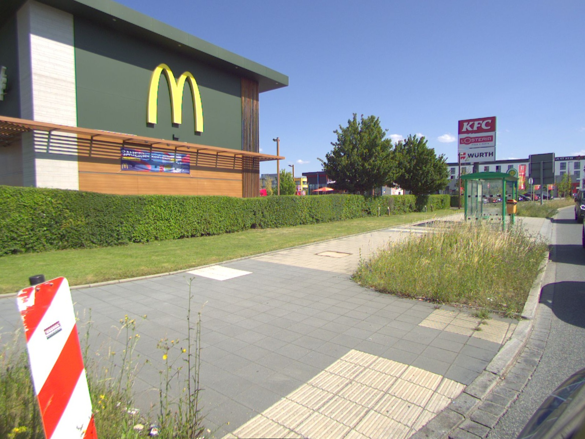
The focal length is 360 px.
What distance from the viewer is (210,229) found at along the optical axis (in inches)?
513

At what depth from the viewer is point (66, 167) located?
14.4 meters

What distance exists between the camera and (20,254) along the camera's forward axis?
868 centimetres

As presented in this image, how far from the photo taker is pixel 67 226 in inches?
371

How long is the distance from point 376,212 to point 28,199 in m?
20.1

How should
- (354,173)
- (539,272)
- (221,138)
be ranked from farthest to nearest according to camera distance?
(354,173)
(221,138)
(539,272)

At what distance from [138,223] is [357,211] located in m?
14.4

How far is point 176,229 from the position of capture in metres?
11.9

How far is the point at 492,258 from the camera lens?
6755 mm

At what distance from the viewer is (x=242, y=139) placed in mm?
22642

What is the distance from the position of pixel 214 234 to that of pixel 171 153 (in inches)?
287

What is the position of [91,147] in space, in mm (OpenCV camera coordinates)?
(-8732, -3023, 15264)

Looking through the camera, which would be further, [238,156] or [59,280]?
[238,156]

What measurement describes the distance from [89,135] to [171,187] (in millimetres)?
4566

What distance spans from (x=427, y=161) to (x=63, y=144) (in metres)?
26.4

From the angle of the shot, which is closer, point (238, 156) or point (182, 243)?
point (182, 243)

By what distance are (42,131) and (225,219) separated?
8.06 m

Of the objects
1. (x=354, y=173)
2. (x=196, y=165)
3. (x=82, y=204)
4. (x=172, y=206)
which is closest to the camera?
(x=82, y=204)

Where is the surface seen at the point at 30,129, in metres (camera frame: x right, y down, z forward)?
(-10.28, -3.38, 13.59)

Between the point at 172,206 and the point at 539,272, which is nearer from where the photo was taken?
the point at 539,272

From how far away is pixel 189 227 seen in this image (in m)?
12.3

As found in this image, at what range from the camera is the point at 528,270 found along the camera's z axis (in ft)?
25.2

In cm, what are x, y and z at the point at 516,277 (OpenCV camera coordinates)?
(409, 102, 692)
